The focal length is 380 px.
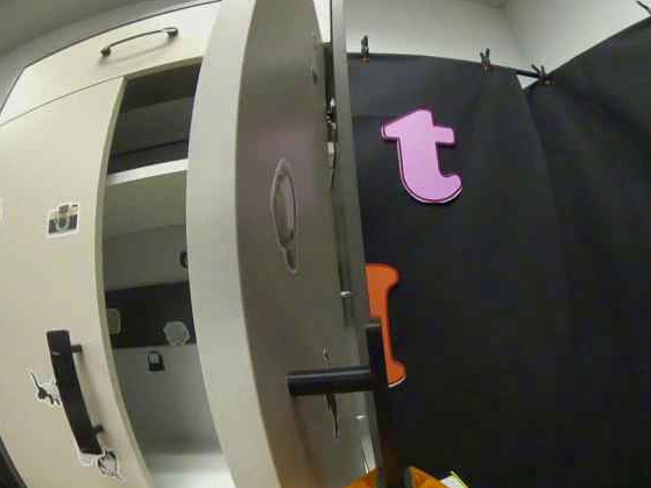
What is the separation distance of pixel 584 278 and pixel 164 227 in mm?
1008

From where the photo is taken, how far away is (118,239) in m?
0.649

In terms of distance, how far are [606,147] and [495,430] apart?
900 mm

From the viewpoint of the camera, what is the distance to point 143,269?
64.3 cm

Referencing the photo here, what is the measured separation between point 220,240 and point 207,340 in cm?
3.2

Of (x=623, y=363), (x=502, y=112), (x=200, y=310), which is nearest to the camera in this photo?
(x=200, y=310)

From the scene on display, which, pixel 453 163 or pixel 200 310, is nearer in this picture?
pixel 200 310

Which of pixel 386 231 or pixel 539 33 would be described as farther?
pixel 539 33

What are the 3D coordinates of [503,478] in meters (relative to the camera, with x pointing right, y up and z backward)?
(0.450, -0.692, -0.712)

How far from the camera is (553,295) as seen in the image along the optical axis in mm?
831

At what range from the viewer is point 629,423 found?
1.927 feet

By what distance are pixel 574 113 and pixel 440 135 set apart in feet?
1.468

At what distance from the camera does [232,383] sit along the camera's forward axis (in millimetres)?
95

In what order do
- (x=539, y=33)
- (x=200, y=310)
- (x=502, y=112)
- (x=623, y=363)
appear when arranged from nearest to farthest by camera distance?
(x=200, y=310) < (x=623, y=363) < (x=502, y=112) < (x=539, y=33)

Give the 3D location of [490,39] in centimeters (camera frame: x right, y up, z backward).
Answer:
(66.0, 107.8, -131.5)

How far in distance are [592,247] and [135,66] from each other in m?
1.038

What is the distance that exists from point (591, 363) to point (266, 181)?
1.016 metres

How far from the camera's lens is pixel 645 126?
2.018ft

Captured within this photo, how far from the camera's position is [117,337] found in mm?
616

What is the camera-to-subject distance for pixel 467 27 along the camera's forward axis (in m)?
1.361

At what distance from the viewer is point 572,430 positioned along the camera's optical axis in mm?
756

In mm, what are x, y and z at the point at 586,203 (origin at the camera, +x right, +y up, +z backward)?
(690, 155, -827)

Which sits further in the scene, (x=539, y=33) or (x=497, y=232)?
(x=539, y=33)
